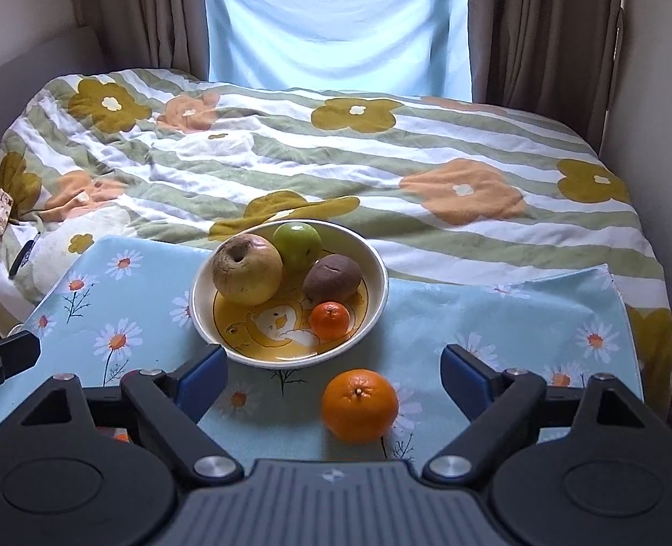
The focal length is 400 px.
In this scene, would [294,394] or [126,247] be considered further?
[126,247]

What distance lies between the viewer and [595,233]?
0.717 metres

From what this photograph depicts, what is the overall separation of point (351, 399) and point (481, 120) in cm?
108.8

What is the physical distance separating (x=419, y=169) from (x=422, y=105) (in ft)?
1.283

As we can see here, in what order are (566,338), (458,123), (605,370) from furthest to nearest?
(458,123)
(566,338)
(605,370)

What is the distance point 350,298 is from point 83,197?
0.902m

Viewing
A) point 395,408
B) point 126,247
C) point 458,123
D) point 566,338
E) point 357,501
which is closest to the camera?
point 357,501

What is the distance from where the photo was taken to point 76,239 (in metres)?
0.782

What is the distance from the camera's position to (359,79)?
1.520m

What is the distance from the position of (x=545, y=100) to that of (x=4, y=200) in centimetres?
184.2

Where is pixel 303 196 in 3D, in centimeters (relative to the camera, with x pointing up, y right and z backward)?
(17.1, -7.2, -88.9)

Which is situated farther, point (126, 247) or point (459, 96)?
point (459, 96)

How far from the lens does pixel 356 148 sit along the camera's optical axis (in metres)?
1.016

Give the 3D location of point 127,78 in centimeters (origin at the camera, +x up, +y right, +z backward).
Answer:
(76.5, -82.7, -130.0)

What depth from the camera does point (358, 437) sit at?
0.969ft

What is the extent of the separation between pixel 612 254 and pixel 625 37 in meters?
0.903

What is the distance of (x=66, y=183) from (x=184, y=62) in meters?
0.887

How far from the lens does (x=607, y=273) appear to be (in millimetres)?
402

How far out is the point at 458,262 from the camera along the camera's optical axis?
71.6 cm

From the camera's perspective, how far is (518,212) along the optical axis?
2.646 feet

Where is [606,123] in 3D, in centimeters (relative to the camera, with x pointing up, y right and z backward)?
(53.7, 99.9, -115.6)

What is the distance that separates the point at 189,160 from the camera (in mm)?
1034
